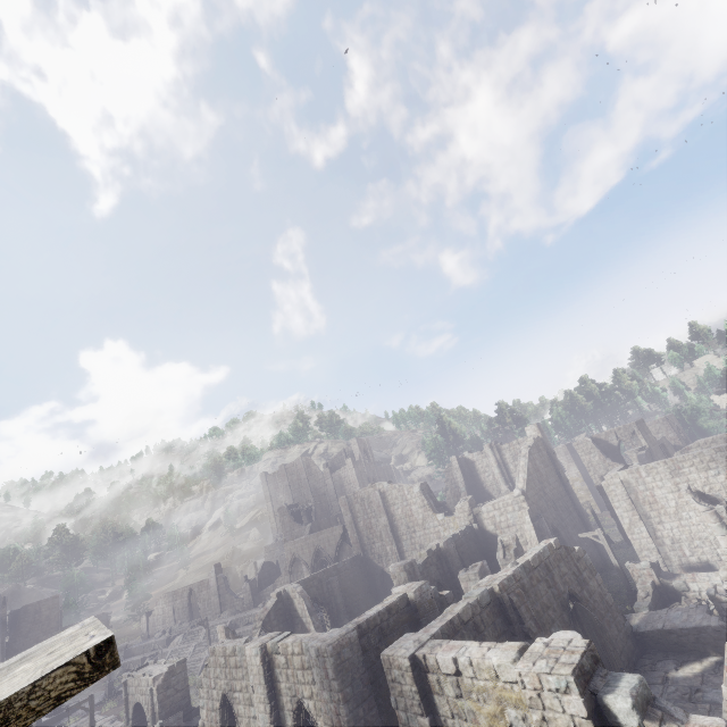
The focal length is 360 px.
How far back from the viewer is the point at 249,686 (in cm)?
1642

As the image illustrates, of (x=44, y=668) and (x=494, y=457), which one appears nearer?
(x=44, y=668)

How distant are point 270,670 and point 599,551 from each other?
98.1 feet

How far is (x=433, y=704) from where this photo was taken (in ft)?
32.0

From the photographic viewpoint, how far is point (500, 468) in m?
38.1

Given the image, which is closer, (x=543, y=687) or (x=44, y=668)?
(x=44, y=668)

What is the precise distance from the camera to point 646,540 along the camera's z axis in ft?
80.0

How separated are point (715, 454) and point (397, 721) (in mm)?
23599

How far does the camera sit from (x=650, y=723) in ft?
20.8

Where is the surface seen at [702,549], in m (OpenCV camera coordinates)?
(21.08, 11.54, 22.59)

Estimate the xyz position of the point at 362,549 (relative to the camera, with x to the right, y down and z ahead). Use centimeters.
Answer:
(-6, 1975, 3866)

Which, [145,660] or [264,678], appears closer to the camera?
[264,678]

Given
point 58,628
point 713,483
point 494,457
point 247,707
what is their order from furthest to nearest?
point 58,628, point 494,457, point 713,483, point 247,707

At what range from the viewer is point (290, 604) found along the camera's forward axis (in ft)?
101

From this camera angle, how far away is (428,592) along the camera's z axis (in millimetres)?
16422

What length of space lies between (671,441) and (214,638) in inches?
2397

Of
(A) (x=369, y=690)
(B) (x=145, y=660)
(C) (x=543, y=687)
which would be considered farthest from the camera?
(B) (x=145, y=660)

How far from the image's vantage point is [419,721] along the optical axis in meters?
9.73

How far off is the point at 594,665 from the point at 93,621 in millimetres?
9540

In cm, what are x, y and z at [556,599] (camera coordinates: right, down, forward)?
(812, 994, 1534)

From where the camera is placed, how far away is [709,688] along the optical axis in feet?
45.1

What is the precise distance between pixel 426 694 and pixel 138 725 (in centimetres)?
2908

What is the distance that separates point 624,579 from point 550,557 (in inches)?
420
